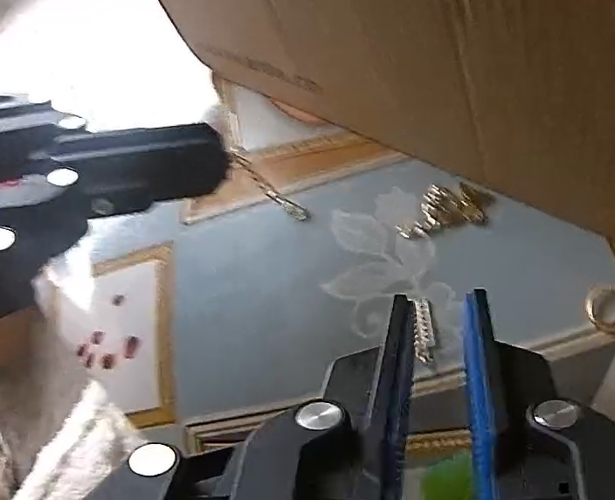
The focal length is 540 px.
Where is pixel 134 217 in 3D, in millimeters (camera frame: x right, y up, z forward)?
(-78, 13, 233)

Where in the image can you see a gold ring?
[610,306]

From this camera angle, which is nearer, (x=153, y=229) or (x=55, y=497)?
(x=55, y=497)

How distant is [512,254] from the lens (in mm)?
158

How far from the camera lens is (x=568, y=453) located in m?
0.07

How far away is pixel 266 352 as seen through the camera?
177 millimetres

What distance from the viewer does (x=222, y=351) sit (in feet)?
0.60

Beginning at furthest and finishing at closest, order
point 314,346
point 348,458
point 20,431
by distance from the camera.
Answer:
point 20,431 → point 314,346 → point 348,458

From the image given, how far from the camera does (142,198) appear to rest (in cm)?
16.8

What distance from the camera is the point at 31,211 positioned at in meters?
0.15

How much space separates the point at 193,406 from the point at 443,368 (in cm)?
8.6

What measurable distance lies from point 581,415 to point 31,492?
0.21 metres

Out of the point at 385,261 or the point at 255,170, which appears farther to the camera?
the point at 255,170

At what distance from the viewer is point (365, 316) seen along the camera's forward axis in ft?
0.55

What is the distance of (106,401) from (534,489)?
0.553 ft

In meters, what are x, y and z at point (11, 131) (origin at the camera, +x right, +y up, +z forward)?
(-0.113, 0.038, 0.175)

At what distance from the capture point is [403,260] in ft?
0.57

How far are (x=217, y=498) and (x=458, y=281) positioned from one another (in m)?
0.11
